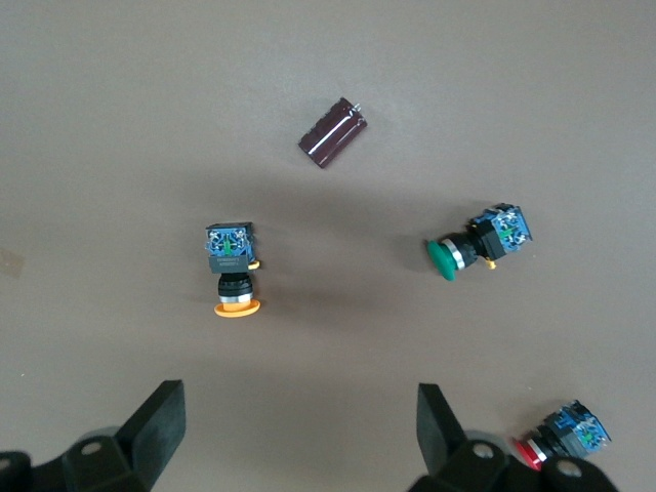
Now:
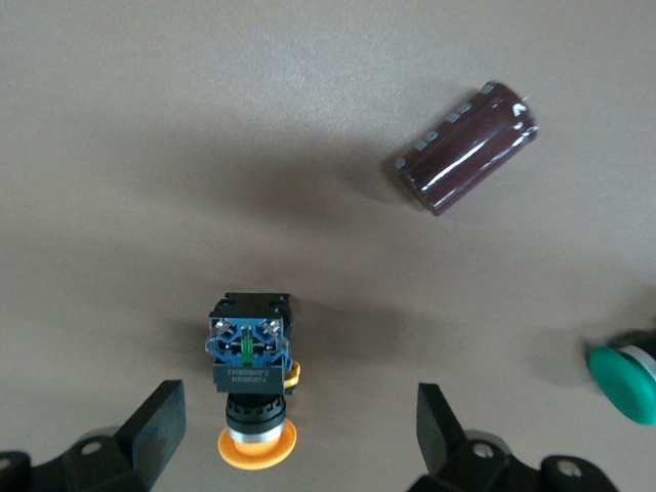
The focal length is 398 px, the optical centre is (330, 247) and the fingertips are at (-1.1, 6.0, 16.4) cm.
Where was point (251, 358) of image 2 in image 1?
[229, 251]
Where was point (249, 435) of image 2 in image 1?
[230, 297]
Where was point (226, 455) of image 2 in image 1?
[218, 312]
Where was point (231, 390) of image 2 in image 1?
[219, 271]
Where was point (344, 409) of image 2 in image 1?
[289, 293]
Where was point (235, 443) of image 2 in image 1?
[223, 306]
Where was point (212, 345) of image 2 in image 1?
[208, 245]
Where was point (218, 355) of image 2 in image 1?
[212, 251]
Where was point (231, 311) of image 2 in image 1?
[217, 226]
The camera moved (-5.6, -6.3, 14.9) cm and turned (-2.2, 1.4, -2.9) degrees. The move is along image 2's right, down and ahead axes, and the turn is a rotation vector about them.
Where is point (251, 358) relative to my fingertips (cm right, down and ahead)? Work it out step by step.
Same point in image 1: (229, 251)
Lens distortion: small
Corrected for the turn = (229, 251) rotated by (2.2, -1.4, 2.9) degrees = (219, 230)
Shift in y = 230 - 358 = -128 px
Pixels from centre = 230 - 247 = -17 px
Depth = (focal length * move down - pixels from centre * move ahead) / shift = (398 * (-6.3) - (-17) * 14.9) / (-128) = (-2507.4 - (-253.3)) / (-128) = -2254.1 / (-128) = 17.6 cm
Right of the camera = (x - centre x) * depth / focal length = (251 - 330) * 17.6 / 398 = -3.5 cm
Down from the camera = (y - centre y) * depth / focal length = (358 - 247) * 17.6 / 398 = 4.9 cm
From the fingertips = (right, down, depth) - fingertips = (-3.5, 4.9, 17.6) - (-1.1, 6.0, 16.4) = (-2.4, -1.1, 1.2) cm
Would the fingertips close on that exact spot? maybe
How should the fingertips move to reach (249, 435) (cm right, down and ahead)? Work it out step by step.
Same point in image 1: (230, 297)
Lens distortion: small
Corrected for the turn = (230, 297) rotated by (2.2, -1.4, 2.9) degrees = (218, 276)
Shift in y = 276 - 435 = -159 px
Pixels from centre = 276 - 247 = 29 px
Depth = (focal length * move down - pixels from centre * move ahead) / shift = (398 * (-6.3) - 29 * 14.9) / (-159) = (-2507.4 - 432.1) / (-159) = -2939.5 / (-159) = 18.5 cm
Right of the camera = (x - centre x) * depth / focal length = (249 - 330) * 18.5 / 398 = -3.8 cm
Down from the camera = (y - centre y) * depth / focal length = (435 - 247) * 18.5 / 398 = 8.7 cm
From the fingertips = (right, down, depth) - fingertips = (-3.8, 8.7, 18.5) - (-1.1, 6.0, 16.4) = (-2.7, 2.7, 2.1) cm
Would the fingertips close on that exact spot? no
